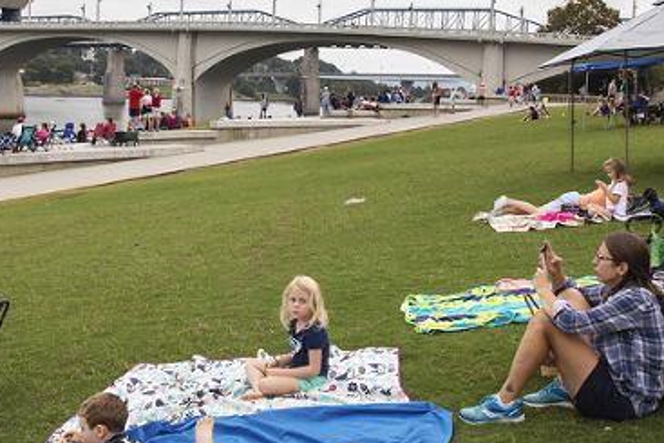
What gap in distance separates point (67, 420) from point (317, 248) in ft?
18.0

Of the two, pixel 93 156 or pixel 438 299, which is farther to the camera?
pixel 93 156

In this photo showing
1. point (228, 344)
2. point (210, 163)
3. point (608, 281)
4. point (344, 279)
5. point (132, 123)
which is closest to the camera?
point (608, 281)

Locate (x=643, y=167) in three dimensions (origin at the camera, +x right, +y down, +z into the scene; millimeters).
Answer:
(5410, -986, 15048)

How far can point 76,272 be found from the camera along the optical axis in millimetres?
9740

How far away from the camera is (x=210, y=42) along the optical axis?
7186 centimetres

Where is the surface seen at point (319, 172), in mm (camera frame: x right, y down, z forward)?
(-305, -1108, 18673)

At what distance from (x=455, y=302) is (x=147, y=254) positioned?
466 cm

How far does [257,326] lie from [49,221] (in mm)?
8238

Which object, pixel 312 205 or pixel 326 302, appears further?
pixel 312 205

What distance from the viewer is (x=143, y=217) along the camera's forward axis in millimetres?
13743

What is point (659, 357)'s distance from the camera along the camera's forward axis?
4881 mm

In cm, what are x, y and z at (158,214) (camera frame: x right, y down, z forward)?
(-298, -12, 1408)

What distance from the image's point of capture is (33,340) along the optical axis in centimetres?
702

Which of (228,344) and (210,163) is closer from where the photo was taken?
(228,344)

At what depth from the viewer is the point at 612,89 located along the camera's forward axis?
1236 inches

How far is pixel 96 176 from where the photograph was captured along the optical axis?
2178 centimetres

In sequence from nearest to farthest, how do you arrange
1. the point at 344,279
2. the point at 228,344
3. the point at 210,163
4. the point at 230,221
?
the point at 228,344 → the point at 344,279 → the point at 230,221 → the point at 210,163

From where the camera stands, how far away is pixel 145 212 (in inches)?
565

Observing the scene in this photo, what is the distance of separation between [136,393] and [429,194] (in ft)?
29.3

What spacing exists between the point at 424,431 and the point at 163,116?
32.4m

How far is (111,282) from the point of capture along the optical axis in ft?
29.7

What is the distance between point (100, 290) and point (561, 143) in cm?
1389
